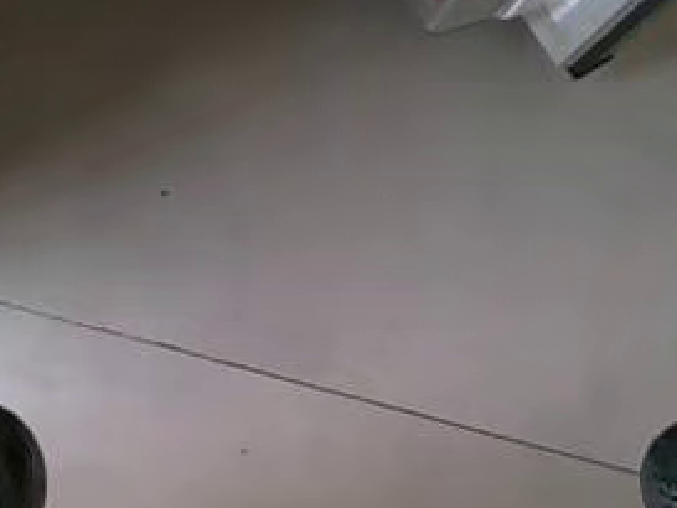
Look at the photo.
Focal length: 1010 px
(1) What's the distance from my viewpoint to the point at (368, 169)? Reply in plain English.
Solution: Depth: 0.772m.
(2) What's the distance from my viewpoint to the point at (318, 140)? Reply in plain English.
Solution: Depth: 0.776m.
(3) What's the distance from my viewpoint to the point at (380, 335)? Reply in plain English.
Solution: Depth: 0.724m.
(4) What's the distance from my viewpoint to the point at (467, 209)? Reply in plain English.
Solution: Depth: 0.773m.
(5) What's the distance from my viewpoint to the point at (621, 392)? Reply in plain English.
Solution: Depth: 0.750m.
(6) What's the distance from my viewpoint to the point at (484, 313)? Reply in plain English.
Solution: Depth: 0.745m.
